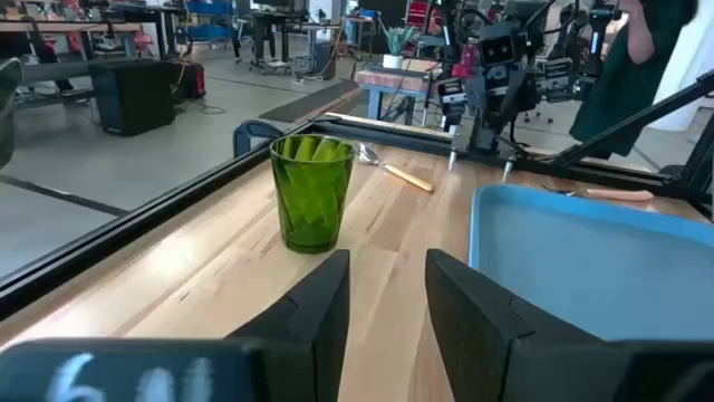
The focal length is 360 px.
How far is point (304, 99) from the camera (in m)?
4.803
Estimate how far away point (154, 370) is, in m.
0.036
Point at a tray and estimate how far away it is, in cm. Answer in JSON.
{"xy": [606, 262], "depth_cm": 43.9}
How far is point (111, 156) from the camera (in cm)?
269.4
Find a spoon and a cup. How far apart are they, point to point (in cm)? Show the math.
Spoon: at (368, 155), depth ~ 69.0 cm
Cup: at (308, 166), depth ~ 35.3 cm
Difference in the image plane ~ 8.8 cm
Depth difference = 69.0 - 35.3 = 33.7 cm
Distance = sqrt(difference in the image plane**2 + depth difference**2) = sqrt(8.8**2 + 33.7**2) = 34.8 cm
